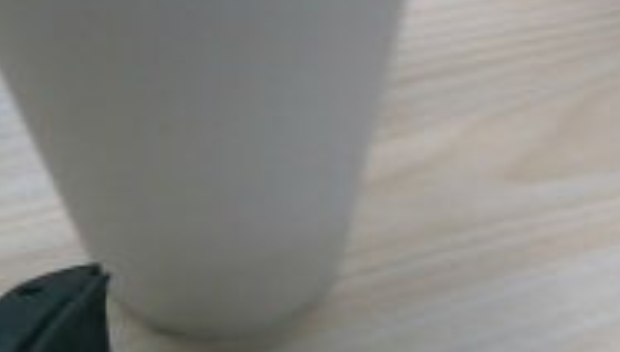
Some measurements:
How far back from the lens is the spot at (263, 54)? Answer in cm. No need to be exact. About 10 centimetres
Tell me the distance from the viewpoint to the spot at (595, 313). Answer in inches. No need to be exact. About 7 inches
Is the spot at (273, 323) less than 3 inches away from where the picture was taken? No
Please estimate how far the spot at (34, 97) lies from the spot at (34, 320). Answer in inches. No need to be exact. About 2 inches
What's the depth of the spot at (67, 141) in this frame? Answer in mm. About 121 millimetres
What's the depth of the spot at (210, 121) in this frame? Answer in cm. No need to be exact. About 11 centimetres
